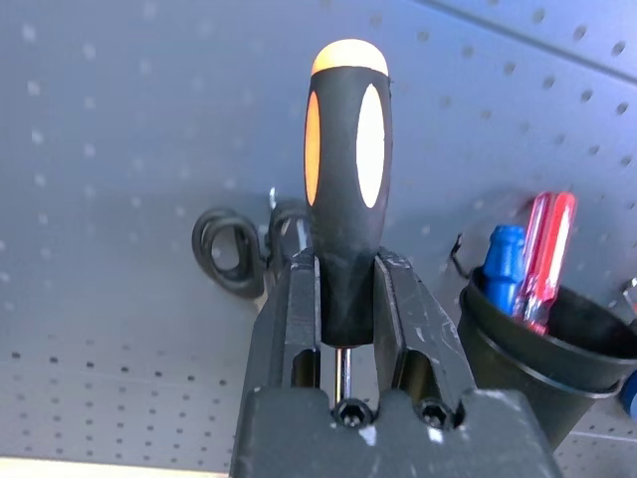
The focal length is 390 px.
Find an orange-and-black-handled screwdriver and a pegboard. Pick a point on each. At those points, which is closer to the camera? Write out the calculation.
Orange-and-black-handled screwdriver: at (348, 119), depth ~ 10.4 cm
Pegboard: at (153, 112), depth ~ 19.3 cm
Depths: 10.4 < 19.3
Closer to the camera: orange-and-black-handled screwdriver
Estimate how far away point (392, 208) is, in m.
0.23
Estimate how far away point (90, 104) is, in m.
0.19
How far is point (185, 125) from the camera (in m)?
0.20
